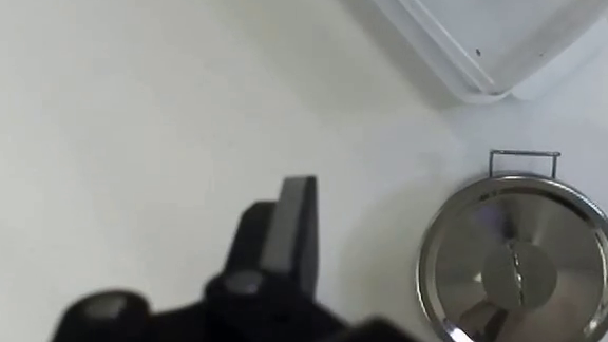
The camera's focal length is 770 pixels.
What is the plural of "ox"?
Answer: Oxen
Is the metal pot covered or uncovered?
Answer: Covered
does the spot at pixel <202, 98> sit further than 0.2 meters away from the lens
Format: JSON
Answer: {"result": true}
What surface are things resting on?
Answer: A plain white surface
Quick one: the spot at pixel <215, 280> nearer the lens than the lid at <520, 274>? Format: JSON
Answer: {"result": true}
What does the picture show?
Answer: A black gripper is held over a white surface with a round, shiny metal pot with a lid and part of a pale plastic container on the right.
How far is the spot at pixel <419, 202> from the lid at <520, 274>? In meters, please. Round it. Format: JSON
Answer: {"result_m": 0.07}
